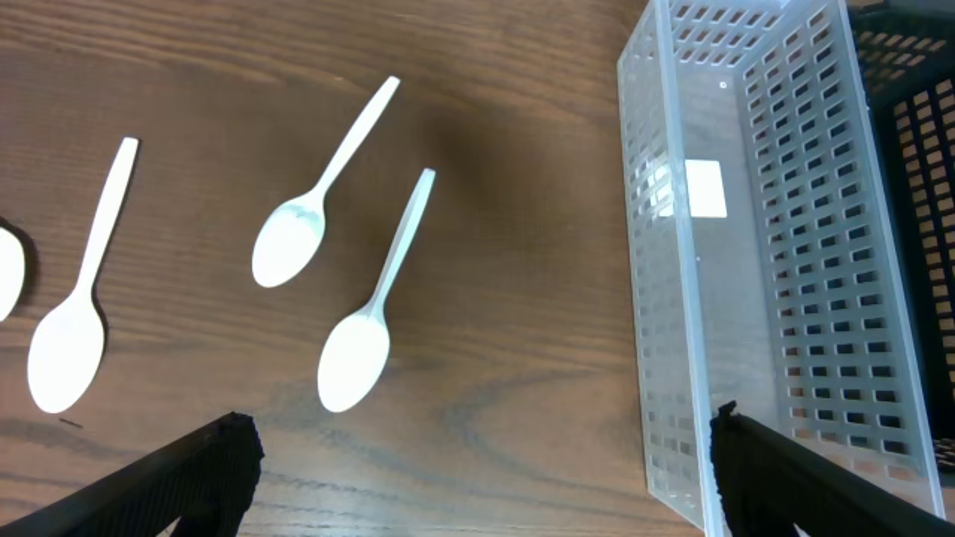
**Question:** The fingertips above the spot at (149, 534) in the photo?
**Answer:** Yes.

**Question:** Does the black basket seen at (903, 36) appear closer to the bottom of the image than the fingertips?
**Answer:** No.

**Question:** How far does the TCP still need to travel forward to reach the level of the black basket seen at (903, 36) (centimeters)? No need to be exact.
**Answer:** Approx. 31 centimetres.

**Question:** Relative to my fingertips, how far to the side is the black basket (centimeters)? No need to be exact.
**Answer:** 30 centimetres right, more or less.

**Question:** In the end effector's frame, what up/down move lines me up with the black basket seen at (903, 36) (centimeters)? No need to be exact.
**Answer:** Move 7 centimetres up.

